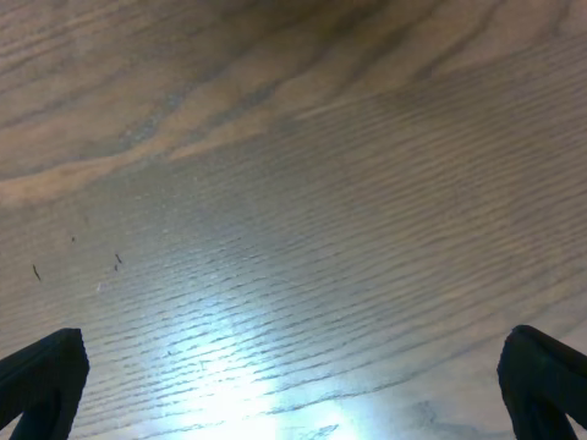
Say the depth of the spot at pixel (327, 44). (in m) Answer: 0.212 m, roughly.
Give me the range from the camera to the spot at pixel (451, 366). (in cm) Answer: Its depth is about 23.7 cm.
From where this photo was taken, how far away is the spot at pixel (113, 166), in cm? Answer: The camera is 21.9 cm from the spot at pixel (113, 166).
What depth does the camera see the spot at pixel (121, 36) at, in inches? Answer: 8.2 in, roughly.
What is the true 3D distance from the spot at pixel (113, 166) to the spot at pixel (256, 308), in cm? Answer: Looks like 11.5 cm.
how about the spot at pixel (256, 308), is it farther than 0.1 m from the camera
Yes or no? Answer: yes
